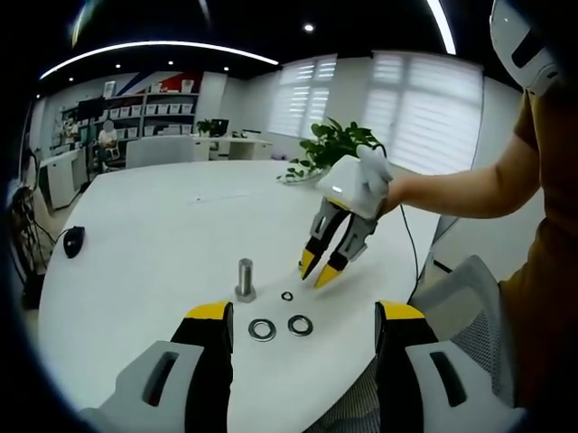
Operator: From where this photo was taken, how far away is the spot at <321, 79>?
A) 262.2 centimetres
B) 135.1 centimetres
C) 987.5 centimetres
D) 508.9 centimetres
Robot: A
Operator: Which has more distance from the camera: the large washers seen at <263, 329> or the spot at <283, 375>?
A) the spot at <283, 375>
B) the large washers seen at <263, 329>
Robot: B
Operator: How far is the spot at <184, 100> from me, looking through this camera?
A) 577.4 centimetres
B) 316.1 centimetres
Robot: B
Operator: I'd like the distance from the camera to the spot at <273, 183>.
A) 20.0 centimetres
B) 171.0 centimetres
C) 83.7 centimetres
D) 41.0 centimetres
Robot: C
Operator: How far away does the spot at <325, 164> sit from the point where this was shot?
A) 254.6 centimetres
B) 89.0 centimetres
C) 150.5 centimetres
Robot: B
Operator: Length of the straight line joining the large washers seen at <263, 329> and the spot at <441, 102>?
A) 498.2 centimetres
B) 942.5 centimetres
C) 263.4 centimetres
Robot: C
